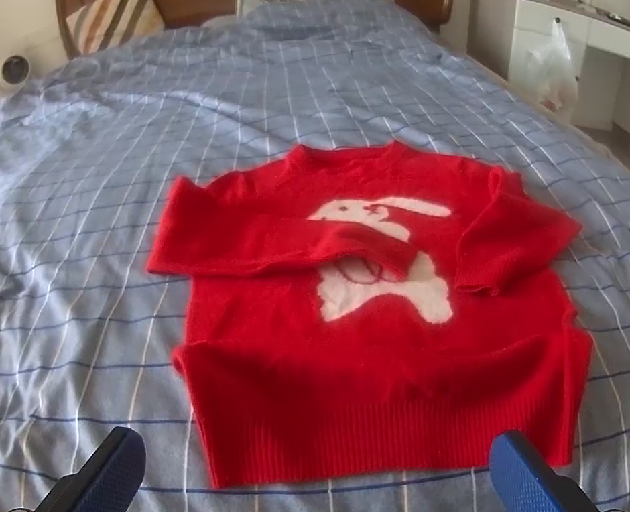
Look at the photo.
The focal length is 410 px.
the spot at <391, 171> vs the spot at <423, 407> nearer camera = the spot at <423, 407>
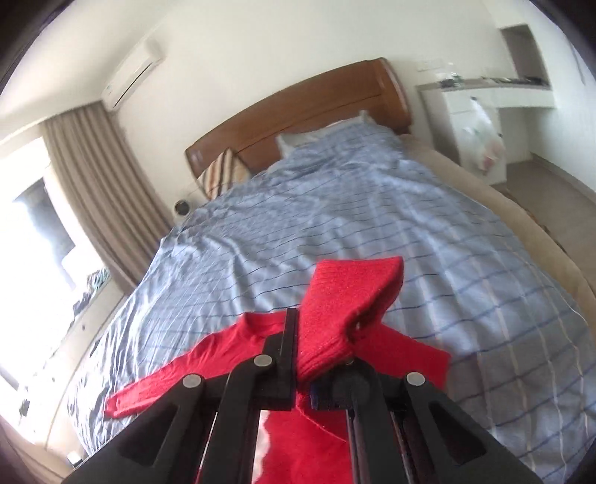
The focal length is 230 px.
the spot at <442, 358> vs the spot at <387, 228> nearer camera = the spot at <442, 358>
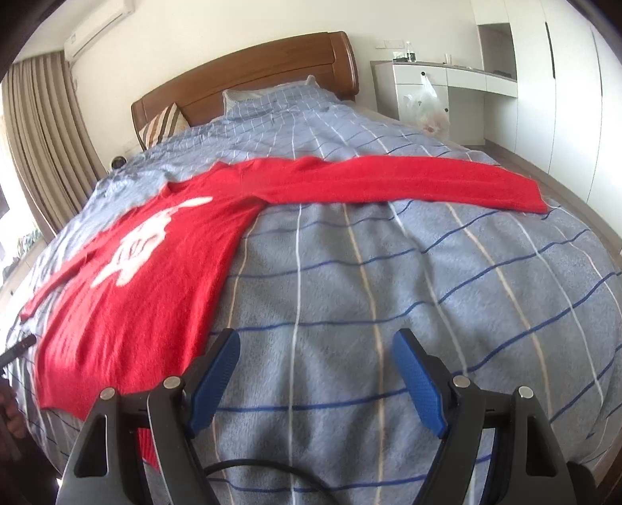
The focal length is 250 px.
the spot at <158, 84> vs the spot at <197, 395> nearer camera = the spot at <197, 395>
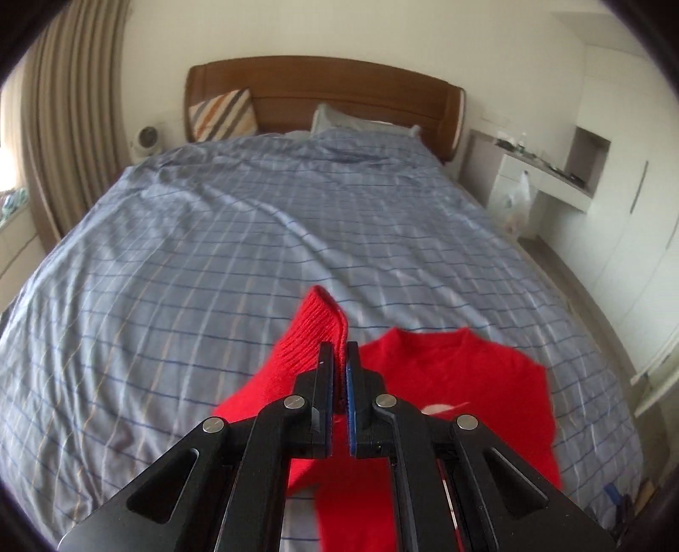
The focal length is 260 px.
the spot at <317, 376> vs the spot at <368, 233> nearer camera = the spot at <317, 376>
